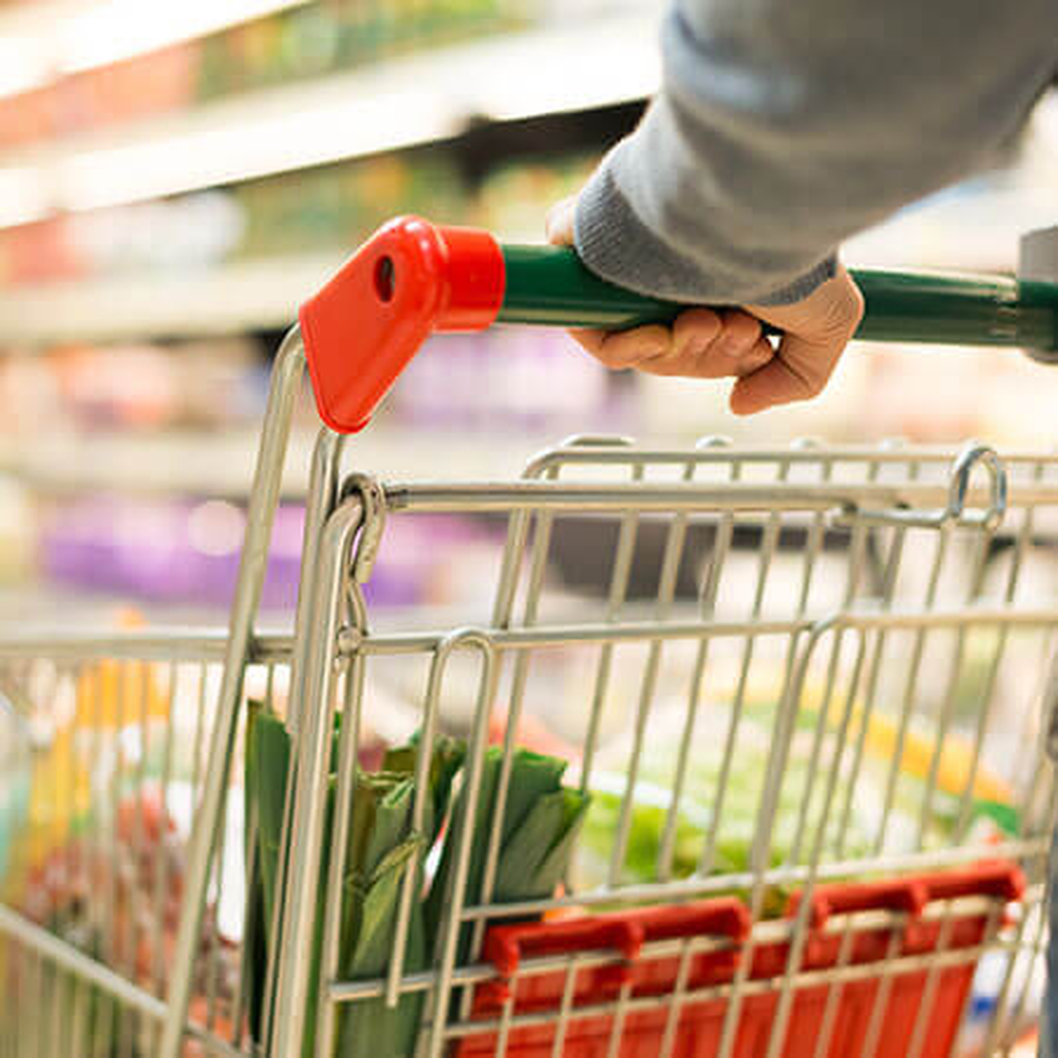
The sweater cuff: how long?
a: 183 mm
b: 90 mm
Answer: b
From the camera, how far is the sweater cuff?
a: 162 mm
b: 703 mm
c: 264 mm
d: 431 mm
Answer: b
